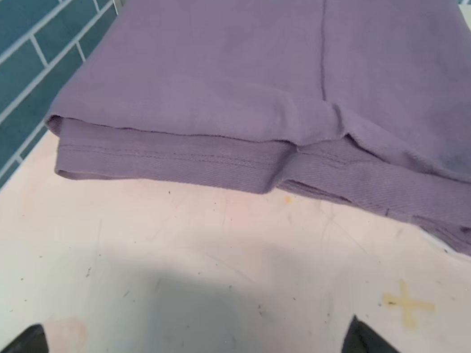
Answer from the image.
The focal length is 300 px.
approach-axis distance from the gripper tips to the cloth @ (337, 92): 15.5 cm
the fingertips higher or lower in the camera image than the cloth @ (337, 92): lower
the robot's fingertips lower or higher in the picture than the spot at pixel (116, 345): higher
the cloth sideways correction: right by 10.5 cm
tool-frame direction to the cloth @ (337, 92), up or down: up
